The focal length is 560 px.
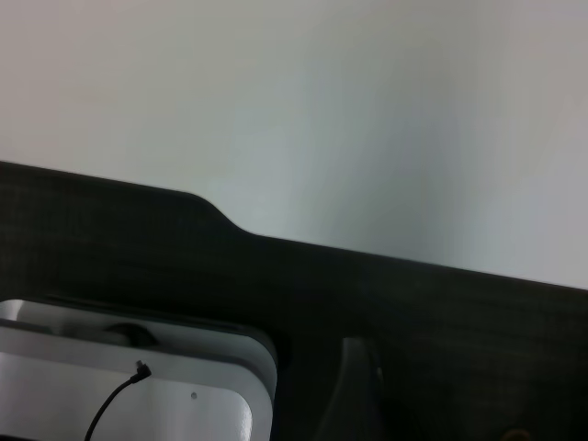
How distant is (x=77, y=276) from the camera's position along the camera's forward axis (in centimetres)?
129.6

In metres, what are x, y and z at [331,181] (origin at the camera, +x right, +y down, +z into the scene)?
(0.036, -0.037, 0.470)

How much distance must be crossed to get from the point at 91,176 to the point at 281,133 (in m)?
0.17

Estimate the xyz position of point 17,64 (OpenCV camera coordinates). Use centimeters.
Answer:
(-22.5, -13.4, 46.9)

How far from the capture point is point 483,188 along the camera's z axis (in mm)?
470

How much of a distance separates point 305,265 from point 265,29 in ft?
2.81

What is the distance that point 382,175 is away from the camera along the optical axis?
47.0 centimetres

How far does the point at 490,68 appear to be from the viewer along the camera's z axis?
466mm

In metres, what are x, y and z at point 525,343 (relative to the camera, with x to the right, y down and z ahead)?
(0.537, 0.269, 1.284)

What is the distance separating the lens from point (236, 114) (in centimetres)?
46.9

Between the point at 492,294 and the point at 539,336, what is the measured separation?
0.473 feet

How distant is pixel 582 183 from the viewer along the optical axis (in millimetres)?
469

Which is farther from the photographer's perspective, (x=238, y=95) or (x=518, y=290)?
(x=518, y=290)

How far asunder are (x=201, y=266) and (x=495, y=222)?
0.90 m

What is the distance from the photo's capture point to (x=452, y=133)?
18.43 inches

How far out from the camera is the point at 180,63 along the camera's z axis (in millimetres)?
467

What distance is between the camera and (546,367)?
128.9cm

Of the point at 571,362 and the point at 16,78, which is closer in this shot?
the point at 16,78

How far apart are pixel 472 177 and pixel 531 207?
55 mm

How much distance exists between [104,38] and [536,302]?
1130mm

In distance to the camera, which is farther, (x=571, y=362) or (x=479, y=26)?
(x=571, y=362)
